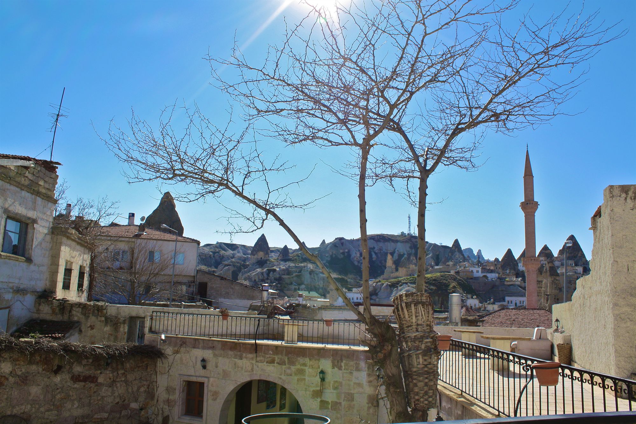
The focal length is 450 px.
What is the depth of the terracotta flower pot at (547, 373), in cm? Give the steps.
Endpoints: (531, 365), (560, 365)
Actual size ≈ 33.3 cm
Size in the image = 560 − 531 = 29 px
Depth = focal length × actual size / size in the image = 450 × 33.3 / 29 = 516.7 cm
